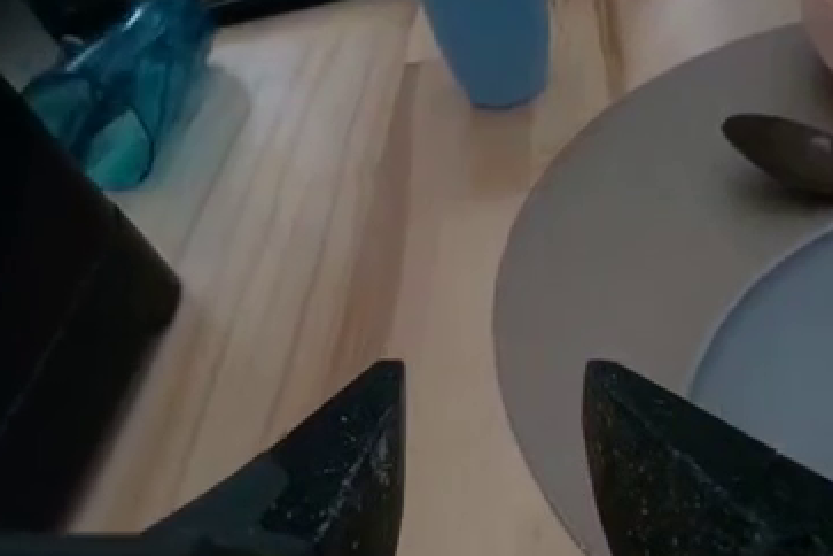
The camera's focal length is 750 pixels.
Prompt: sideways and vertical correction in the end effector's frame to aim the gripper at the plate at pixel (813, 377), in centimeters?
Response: 12.7 right, 7.4 down

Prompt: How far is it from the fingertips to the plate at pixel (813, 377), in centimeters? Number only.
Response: 20.7

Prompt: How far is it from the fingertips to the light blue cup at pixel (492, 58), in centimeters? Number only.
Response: 33.3

